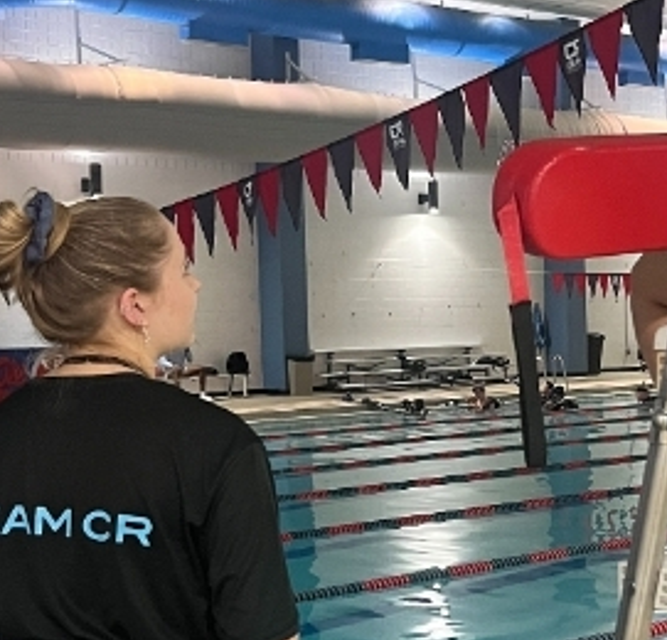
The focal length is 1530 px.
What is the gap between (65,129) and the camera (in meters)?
14.7

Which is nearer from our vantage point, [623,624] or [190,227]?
[623,624]

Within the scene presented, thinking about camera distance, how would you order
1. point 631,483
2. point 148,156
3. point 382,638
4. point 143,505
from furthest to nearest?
1. point 148,156
2. point 631,483
3. point 382,638
4. point 143,505

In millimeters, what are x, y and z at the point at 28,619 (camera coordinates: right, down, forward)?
(-302, 298, 1547)

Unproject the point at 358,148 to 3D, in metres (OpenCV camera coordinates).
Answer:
(0.13, -0.86, 7.73)

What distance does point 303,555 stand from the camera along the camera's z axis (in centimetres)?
723

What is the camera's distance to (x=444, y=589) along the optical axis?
6292 millimetres

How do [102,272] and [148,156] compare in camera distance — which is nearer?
[102,272]

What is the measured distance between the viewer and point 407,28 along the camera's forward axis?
678 inches

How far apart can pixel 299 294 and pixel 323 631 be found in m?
13.4

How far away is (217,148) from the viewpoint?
15666 millimetres

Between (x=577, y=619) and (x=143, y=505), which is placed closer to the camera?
(x=143, y=505)

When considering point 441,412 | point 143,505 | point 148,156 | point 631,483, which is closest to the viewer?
point 143,505

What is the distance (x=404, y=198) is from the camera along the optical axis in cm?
2073

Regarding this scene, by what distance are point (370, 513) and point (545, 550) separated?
5.05ft

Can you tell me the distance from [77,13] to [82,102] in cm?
301

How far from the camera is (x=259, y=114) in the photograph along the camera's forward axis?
614 inches

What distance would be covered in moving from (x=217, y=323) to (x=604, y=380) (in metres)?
5.17

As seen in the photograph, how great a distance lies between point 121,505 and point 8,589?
6.0 inches

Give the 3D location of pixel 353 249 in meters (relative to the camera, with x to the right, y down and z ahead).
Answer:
(0.27, -0.92, 20.19)

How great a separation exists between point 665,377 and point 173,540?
551mm

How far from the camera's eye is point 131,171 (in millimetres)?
17949

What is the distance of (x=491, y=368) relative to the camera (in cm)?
1965
